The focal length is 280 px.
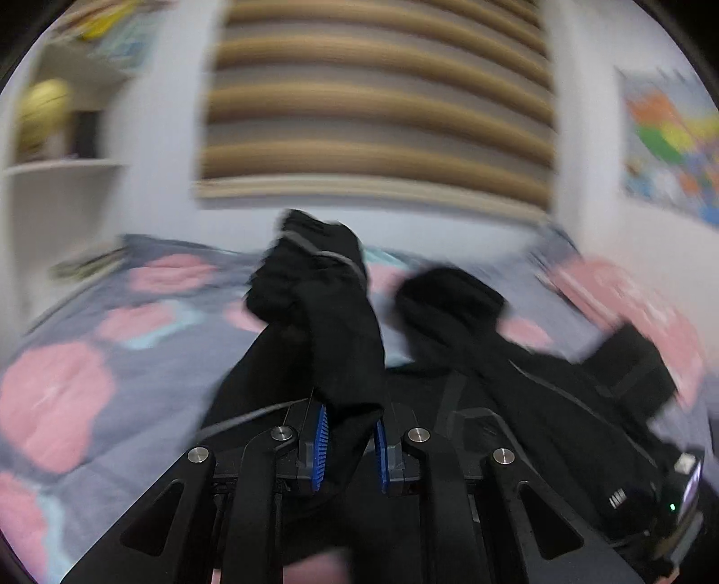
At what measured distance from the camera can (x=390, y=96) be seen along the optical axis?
0.670 m

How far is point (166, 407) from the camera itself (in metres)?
0.282

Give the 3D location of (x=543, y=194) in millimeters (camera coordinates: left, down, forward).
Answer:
(-777, -465, 878)

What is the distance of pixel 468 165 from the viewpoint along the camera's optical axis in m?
0.802

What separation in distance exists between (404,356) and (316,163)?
613 mm

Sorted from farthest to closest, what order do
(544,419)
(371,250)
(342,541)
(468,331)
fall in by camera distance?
(371,250)
(468,331)
(544,419)
(342,541)

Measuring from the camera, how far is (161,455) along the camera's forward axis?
0.715 ft

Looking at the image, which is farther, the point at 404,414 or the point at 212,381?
the point at 212,381

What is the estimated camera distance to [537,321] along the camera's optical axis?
0.597 meters

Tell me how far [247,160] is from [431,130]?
22.77 inches

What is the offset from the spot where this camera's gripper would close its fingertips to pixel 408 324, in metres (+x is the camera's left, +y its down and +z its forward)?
(-0.098, -0.004, 0.365)

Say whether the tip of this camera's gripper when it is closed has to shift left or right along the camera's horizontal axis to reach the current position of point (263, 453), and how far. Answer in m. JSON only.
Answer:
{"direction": "left", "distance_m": 0.024}

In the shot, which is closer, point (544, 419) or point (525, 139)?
point (544, 419)

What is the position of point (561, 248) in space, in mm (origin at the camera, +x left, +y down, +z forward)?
(-805, -228, 840)

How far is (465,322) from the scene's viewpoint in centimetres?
53.3

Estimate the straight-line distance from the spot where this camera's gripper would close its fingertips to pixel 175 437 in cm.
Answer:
26.2

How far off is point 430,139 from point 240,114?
1.959ft

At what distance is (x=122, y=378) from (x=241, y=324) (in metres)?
0.245

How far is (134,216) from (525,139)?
4.794 feet

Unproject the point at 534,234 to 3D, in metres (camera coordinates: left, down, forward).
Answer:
(-0.762, -0.310, 0.969)

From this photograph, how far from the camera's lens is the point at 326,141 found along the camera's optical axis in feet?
2.342

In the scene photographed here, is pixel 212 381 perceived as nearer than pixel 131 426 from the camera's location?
No

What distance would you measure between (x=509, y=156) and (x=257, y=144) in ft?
2.860

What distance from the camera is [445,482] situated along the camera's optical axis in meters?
0.054

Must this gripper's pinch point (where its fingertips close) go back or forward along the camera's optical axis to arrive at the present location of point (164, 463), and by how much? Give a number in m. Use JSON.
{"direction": "forward", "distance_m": 0.081}

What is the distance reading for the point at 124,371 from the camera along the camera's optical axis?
318 millimetres

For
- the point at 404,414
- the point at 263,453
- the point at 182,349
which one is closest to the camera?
the point at 263,453
